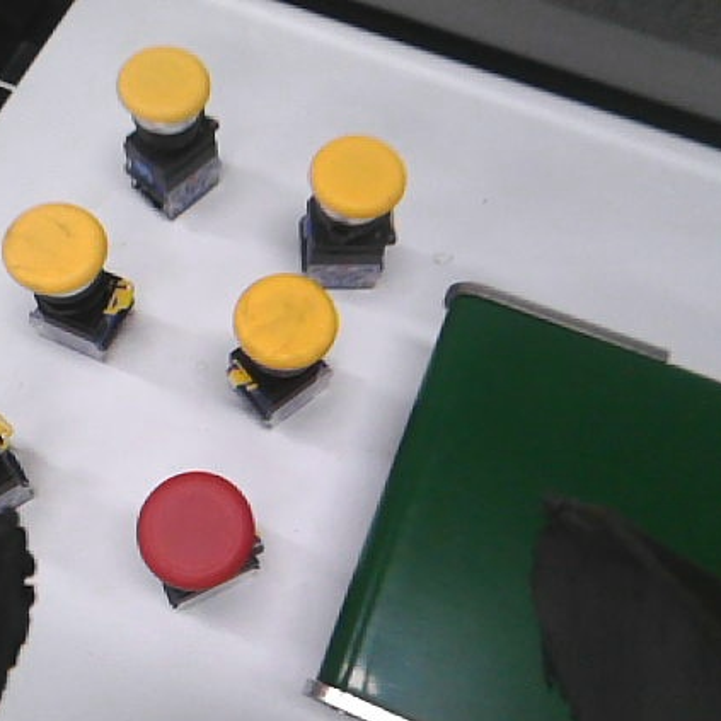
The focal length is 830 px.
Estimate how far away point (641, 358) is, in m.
0.306
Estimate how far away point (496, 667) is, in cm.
26.6
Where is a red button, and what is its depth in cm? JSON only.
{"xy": [195, 529], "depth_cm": 27.0}
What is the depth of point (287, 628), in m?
0.331
